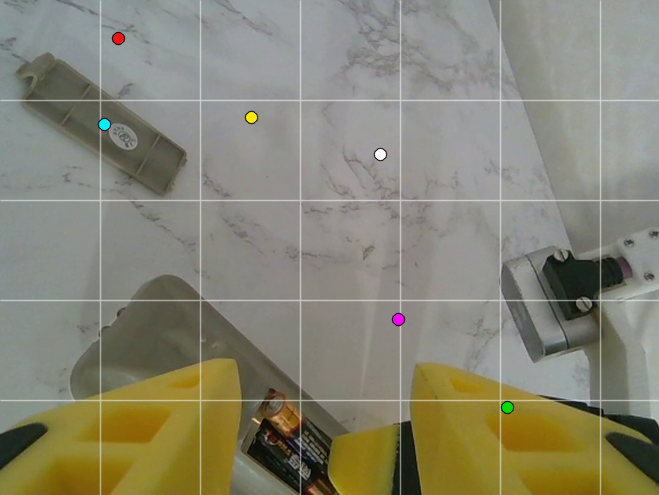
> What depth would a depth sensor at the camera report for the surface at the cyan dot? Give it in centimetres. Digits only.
16.2
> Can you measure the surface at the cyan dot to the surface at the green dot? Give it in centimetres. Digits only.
16.0
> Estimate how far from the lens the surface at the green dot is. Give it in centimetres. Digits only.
7.1
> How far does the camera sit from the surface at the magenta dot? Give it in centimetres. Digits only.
26.3
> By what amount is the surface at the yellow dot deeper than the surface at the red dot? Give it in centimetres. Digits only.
4.2
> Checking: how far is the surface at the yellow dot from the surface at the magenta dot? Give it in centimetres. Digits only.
14.0
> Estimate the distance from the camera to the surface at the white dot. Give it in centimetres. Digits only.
29.6
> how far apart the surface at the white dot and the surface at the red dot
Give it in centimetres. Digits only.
17.0
